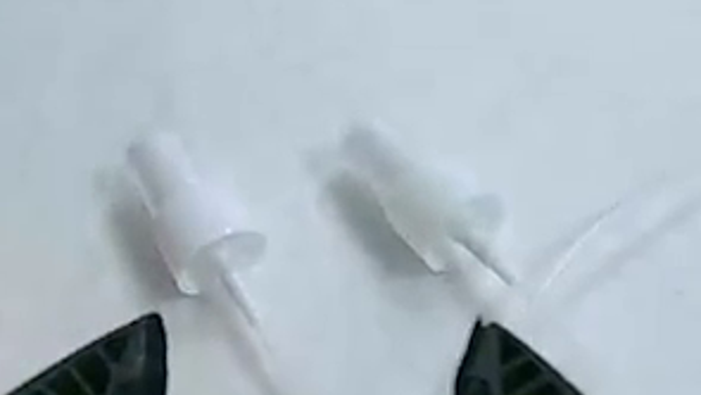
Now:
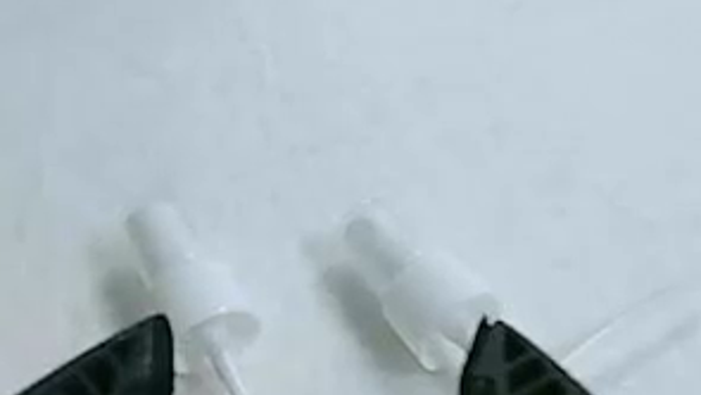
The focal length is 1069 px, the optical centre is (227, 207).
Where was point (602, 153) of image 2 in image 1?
[599, 37]
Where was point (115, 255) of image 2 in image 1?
[119, 186]
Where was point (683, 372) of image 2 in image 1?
[685, 253]
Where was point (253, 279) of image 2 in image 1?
[251, 197]
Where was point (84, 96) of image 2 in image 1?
[73, 25]
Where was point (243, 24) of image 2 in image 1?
out of view
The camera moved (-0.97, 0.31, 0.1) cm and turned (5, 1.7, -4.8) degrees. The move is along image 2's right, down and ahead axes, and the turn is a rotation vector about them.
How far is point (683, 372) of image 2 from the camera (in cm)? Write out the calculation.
Match in image 1: (685, 253)
Lens distortion: small
With the camera's turn undone = (685, 253) rotated by (-5, -1.7, 4.8) degrees = (643, 383)
Shift in x = 643 - 683 = -40 px
Pixels from centre = 643 - 227 = 416 px
Depth = (focal length * move right - pixels from centre * move ahead) / shift = (1069 * (-0.97) - 416 * 0.1) / (-40) = (-1036.93 - 41.6) / (-40) = -1078.53 / (-40) = 27.0 cm
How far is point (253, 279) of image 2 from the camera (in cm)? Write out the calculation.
Match in image 1: (251, 197)
Lens distortion: small
With the camera's turn undone = (251, 197) rotated by (-5, -1.7, 4.8) degrees = (216, 291)
Shift in x = 216 - 253 = -37 px
Pixels from centre = 216 - 227 = -11 px
Depth = (focal length * move right - pixels from centre * move ahead) / shift = (1069 * (-0.97) - (-11) * 0.1) / (-37) = (-1036.93 - (-1.1)) / (-37) = -1035.83 / (-37) = 28.0 cm
